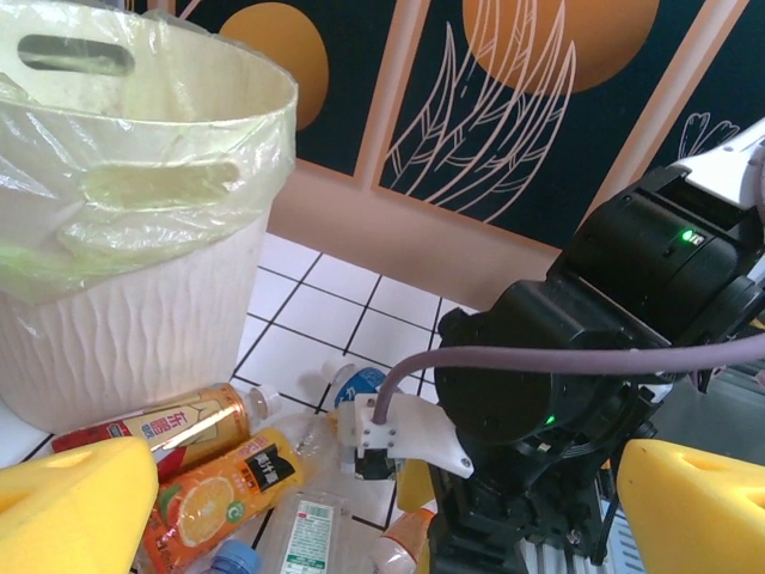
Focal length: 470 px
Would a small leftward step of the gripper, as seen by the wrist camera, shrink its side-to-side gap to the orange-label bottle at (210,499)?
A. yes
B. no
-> A
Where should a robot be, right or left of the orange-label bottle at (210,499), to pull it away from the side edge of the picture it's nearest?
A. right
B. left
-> A
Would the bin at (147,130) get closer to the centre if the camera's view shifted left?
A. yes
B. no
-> A
